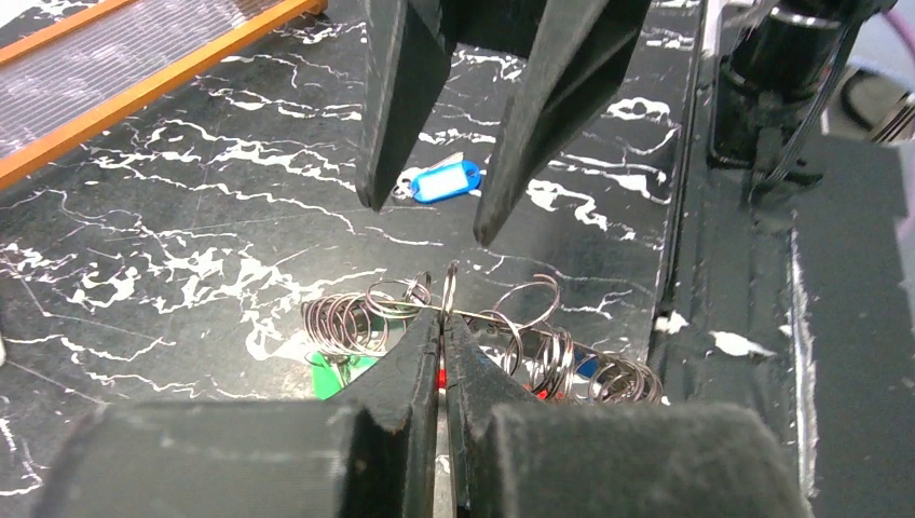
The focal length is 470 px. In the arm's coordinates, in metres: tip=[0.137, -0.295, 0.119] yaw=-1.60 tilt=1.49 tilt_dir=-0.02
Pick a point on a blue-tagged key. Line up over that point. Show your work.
Blue-tagged key: at (449, 180)
Where the gripper would land: (458, 418)
Gap right in the picture ~ -0.005 m
Gap up in the picture ~ 0.157 m
Picture right, in the arm's axes = (cos(yaw), sin(yaw)) = (cos(-1.60), sin(-1.60)) = (-0.029, -1.000)
Picture up, in the arm's axes = (-sin(yaw), cos(yaw)) = (1.000, -0.029)
Move = gap right * picture right + gap up * picture up = -0.005 * (-0.029, -1.000) + 0.157 * (1.000, -0.029) = (0.157, 0.000) m
New position = tip + move = (0.137, -0.295) + (0.157, 0.000) = (0.294, -0.295) m
Length of the move = sqrt(0.157**2 + 0.000**2) = 0.157 m
Lined up to begin with (within 0.02 m)? 0.157 >= 0.02, so no
